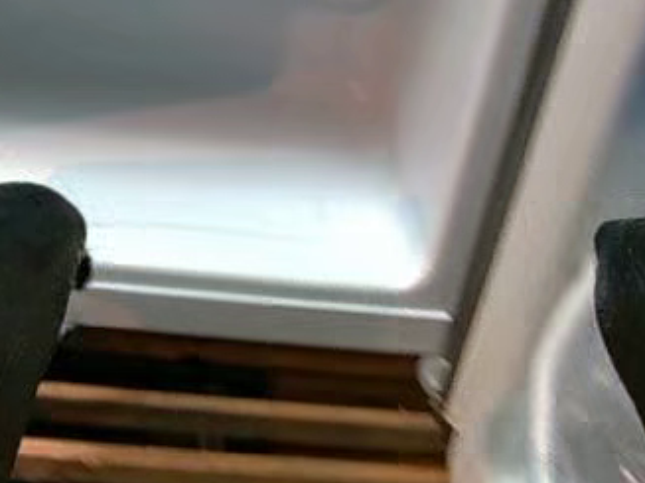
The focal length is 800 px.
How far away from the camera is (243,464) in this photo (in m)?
0.313

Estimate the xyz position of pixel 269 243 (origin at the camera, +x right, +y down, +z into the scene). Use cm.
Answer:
(-2.4, 0.0, 35.3)

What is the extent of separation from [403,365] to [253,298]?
69 mm

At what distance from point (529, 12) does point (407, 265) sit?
0.398ft

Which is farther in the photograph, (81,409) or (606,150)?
(81,409)

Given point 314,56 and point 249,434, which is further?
point 314,56

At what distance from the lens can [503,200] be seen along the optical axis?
295 millimetres

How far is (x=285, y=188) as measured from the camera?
1.280 ft

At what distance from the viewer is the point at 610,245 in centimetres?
9.6

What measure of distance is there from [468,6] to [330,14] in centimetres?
14.8

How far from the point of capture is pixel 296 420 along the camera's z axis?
1.024ft

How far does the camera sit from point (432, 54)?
0.381 m

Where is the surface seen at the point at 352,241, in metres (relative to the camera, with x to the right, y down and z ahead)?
(0.013, -0.001, 0.359)

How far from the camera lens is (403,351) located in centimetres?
33.9

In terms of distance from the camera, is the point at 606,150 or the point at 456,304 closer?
the point at 606,150

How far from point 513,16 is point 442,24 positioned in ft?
0.324

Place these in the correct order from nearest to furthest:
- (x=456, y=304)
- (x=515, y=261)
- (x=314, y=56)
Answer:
(x=515, y=261)
(x=456, y=304)
(x=314, y=56)

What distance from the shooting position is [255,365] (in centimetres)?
34.0

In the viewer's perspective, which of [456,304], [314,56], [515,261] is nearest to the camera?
[515,261]

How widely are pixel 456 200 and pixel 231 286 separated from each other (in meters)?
0.097

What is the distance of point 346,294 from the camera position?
332mm

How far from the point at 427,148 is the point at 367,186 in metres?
0.040

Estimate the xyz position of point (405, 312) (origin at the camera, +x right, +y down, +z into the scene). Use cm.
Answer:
(3.3, 2.8, 33.0)
